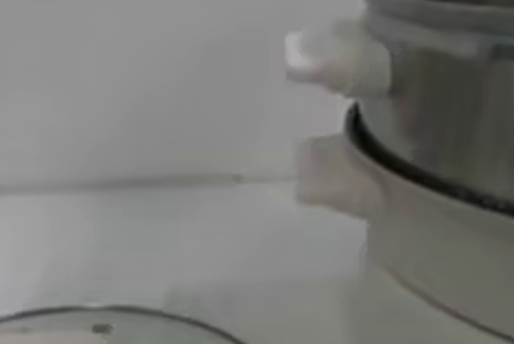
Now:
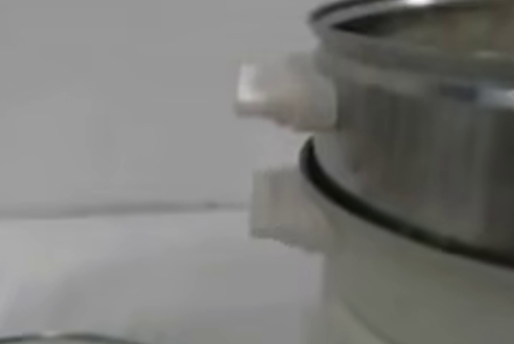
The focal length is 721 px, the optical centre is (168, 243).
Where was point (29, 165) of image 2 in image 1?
[55, 136]
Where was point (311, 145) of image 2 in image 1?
[357, 112]
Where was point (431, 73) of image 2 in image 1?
[491, 33]
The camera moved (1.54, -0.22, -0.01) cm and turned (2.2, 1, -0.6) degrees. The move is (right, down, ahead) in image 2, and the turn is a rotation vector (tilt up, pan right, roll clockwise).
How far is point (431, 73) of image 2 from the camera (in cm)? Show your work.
In image 1: (491, 33)
Lens distortion: small
Without the rotation = (491, 33) rotated by (-2.2, -1, 0.6) degrees = (475, 67)
Shift in x = 475 − 431 = 44 px
Pixels from centre = 475 − 168 = 307 px
Depth = (focal length × move right − pixels from centre × move ahead) ÷ shift = (721 × 1.54 − 307 × (-0.01)) ÷ 44 = (1110.34 − (-3.07)) ÷ 44 = 1113.41 ÷ 44 = 25.3 cm
